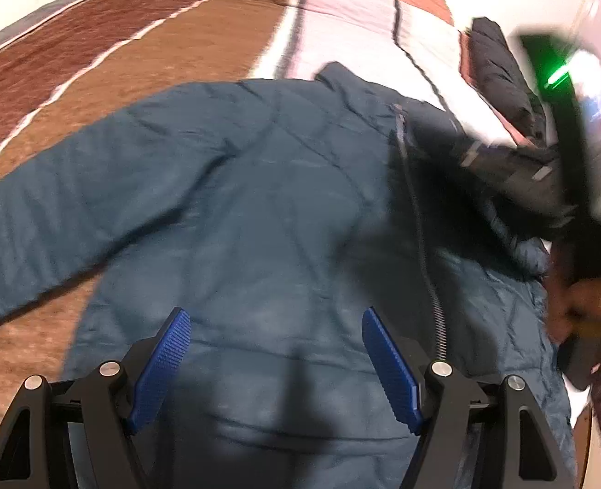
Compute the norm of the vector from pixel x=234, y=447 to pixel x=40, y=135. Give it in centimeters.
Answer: The distance is about 36.9 cm.
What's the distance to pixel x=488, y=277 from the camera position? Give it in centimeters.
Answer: It's roughly 26.0 cm from the lens.
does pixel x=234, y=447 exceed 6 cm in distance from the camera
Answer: Yes
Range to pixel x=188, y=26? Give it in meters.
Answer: That's 0.440 m.
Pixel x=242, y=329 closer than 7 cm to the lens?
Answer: No
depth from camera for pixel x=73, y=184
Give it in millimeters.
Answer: About 170 mm.
